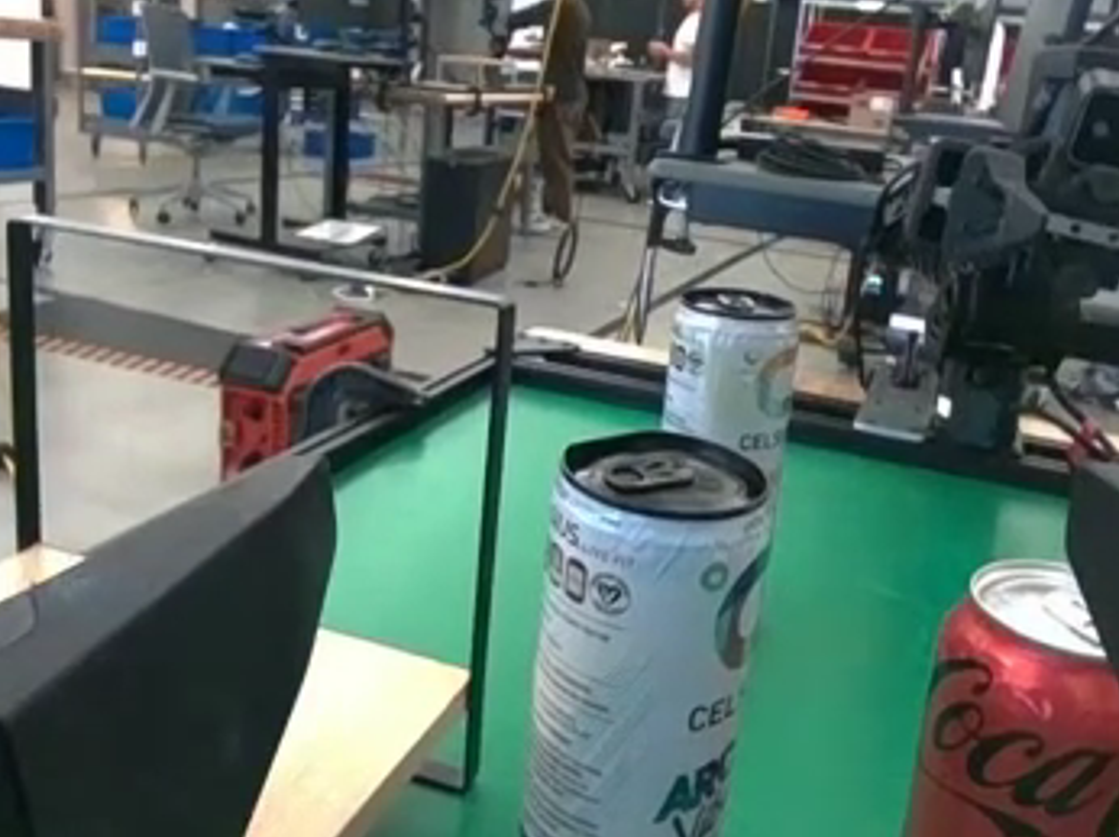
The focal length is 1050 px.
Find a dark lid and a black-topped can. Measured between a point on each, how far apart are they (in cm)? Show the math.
Dark lid: pixel (654, 473), depth ≈ 26.6 cm
Black-topped can: pixel (654, 557), depth ≈ 24.6 cm
Difference in the image plane ≈ 1.7 cm
Depth difference = 26.6 - 24.6 = 2.0 cm
Total distance = √(difference in the image plane² + depth difference²) = √(1.7² + 2.0²) = 2.6 cm
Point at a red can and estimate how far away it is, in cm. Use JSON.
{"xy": [1036, 786], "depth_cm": 26.4}
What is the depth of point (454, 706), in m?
0.348
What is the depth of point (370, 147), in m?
5.348
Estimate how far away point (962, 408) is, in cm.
74.2
